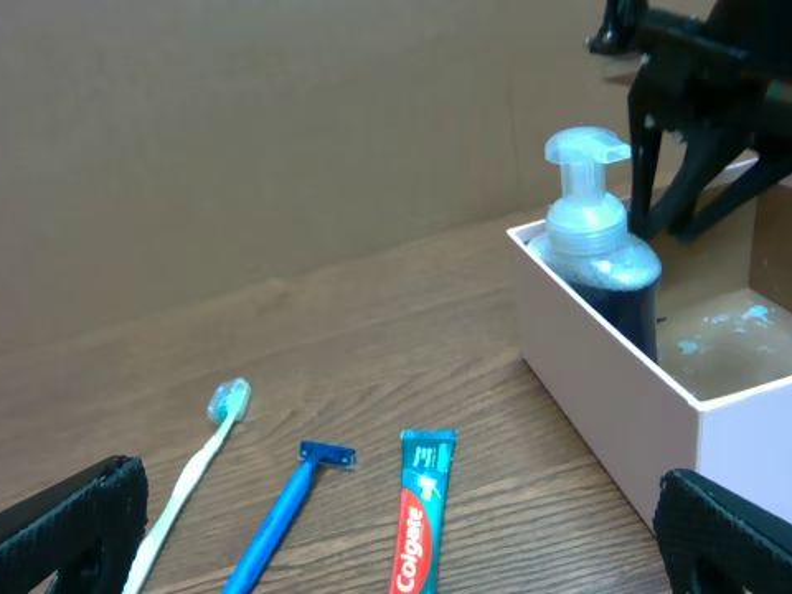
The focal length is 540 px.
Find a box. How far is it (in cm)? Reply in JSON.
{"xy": [777, 403], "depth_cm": 19.1}
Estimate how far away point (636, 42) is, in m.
0.26
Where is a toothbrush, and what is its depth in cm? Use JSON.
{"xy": [226, 406], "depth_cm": 41.0}
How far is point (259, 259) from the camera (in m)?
0.60
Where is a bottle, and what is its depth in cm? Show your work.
Pixel: (598, 256)
Edges: (544, 263), (637, 238)
Apparent size = sqrt((637 - 544)^2 + (263 - 238)^2) = 96 px
Physical size: about 5.2 cm
Distance from the camera = focal length * physical size / apparent size = 540 * 5.2 / 96 = 29.2 cm
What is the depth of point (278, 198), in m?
0.57
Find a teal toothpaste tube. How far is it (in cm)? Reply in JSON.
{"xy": [428, 446], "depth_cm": 33.1}
